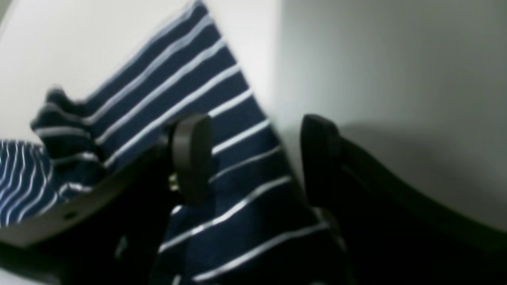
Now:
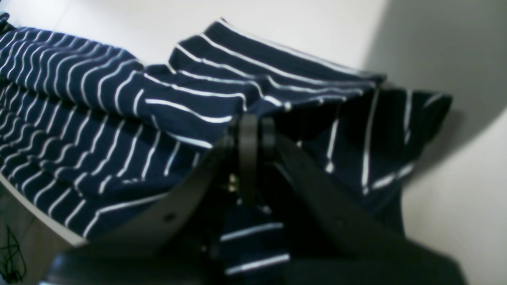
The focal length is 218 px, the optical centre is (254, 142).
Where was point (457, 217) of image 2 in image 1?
out of view
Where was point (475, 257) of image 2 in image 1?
out of view
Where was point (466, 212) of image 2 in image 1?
out of view
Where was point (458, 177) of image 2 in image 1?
out of view
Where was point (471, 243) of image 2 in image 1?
out of view
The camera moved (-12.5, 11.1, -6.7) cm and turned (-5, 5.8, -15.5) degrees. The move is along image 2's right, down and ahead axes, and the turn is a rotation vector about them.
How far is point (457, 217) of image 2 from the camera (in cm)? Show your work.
In image 1: out of view, so can't triangulate
Estimated depth ~ 17.2 cm
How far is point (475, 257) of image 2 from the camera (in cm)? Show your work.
In image 1: out of view, so can't triangulate
Estimated depth ~ 16.5 cm
